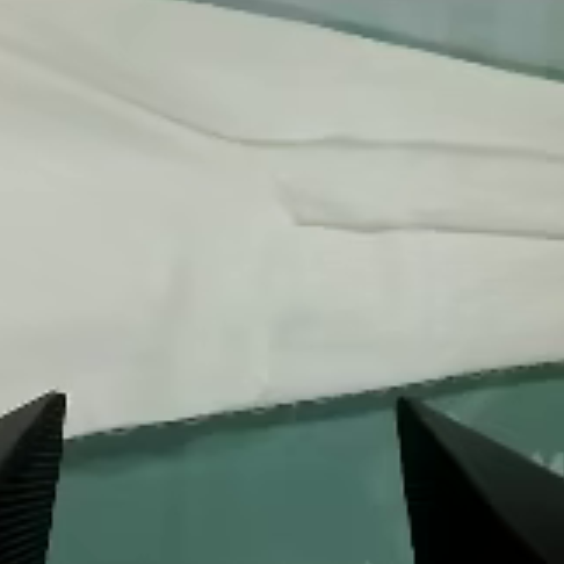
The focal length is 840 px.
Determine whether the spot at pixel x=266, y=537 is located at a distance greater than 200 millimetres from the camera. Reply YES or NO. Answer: YES
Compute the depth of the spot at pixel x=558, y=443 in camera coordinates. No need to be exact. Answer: roughly 49 centimetres
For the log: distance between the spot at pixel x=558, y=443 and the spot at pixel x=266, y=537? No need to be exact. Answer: roughly 21 centimetres
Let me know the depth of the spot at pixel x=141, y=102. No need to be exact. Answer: roughly 33 centimetres
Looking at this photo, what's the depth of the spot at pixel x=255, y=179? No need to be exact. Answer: roughly 37 centimetres
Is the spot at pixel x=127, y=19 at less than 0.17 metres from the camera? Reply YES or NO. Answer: NO
